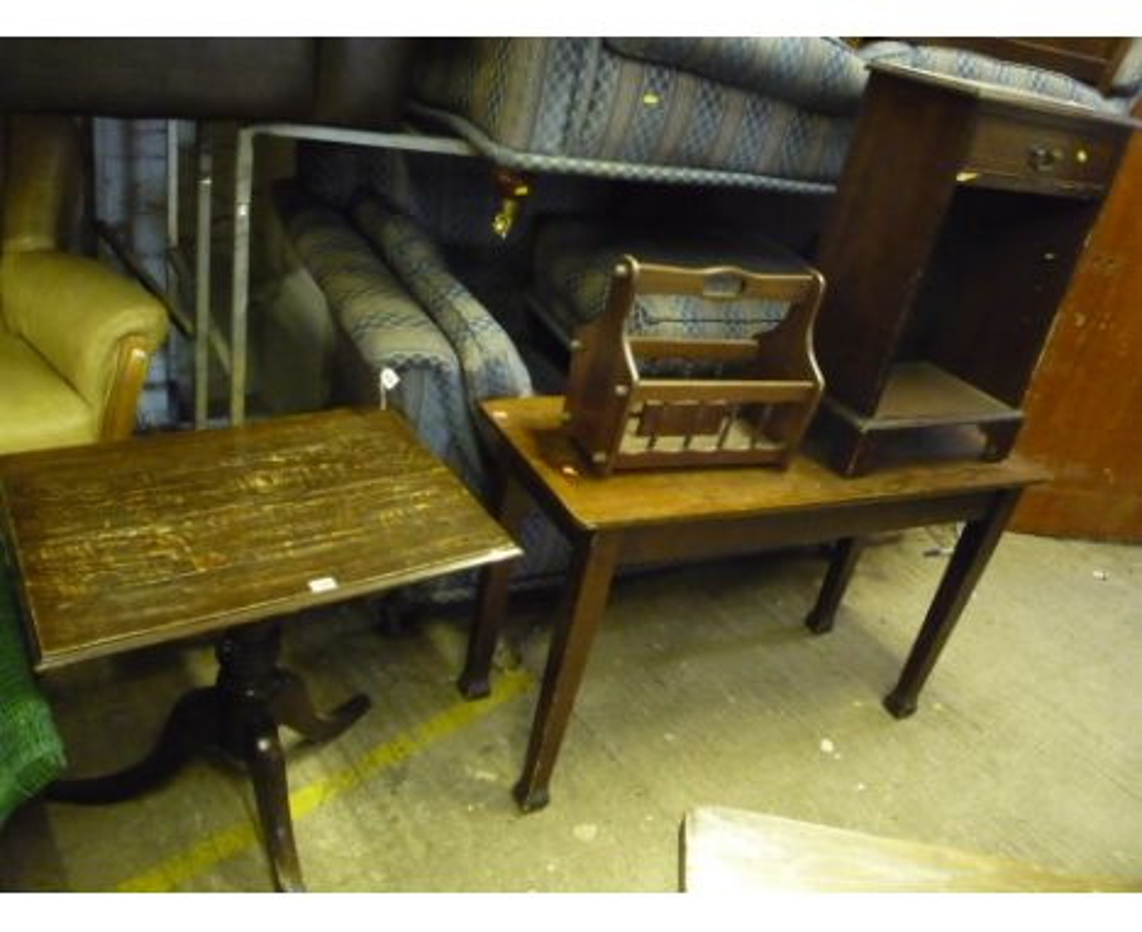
1. ok so the rectangular table top located at (721, 481) and the metal pole located at (203, 276), which one is further away from the camera in this shot
metal pole
